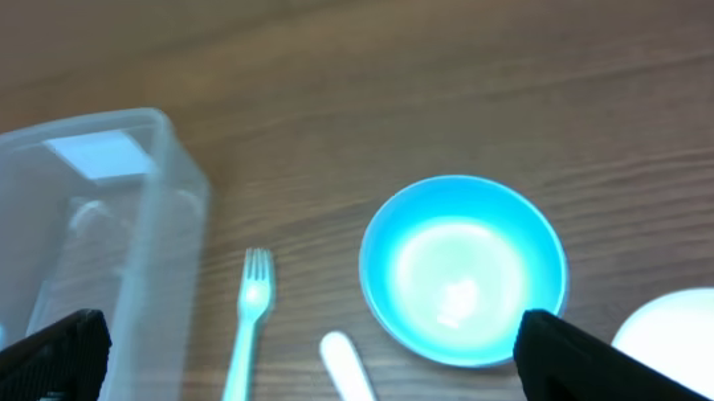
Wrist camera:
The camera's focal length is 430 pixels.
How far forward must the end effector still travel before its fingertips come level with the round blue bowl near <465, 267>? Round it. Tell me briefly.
About 0.18 metres, forward only.
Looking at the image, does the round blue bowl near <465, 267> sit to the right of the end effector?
yep
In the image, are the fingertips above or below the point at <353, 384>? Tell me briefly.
In the image, the fingertips are above the point at <353, 384>.
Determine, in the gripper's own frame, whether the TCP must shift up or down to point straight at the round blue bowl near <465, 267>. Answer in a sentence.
Move down.
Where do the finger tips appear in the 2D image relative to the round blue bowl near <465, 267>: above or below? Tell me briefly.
The finger tips appear below the round blue bowl near <465, 267> in the 2D image.
